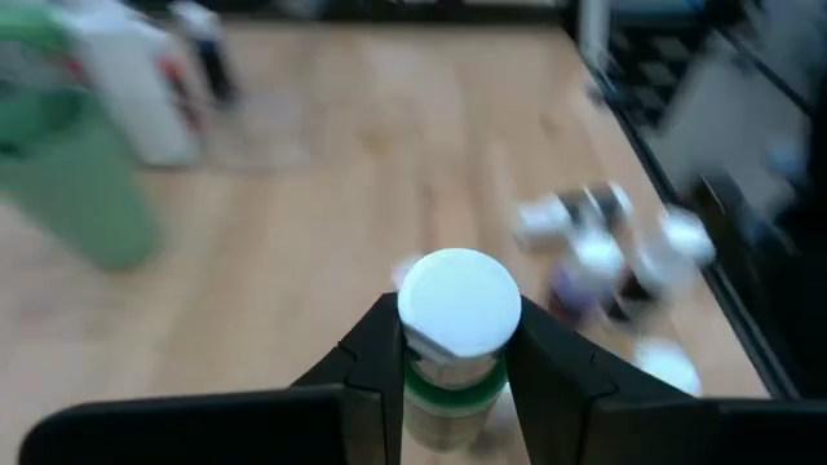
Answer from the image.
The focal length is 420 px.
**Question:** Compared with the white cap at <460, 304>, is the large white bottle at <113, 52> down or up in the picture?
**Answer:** up

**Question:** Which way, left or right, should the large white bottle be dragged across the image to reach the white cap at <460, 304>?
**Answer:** right

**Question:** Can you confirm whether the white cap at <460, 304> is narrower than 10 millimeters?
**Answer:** no

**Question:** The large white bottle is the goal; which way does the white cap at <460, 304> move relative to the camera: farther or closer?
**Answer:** farther

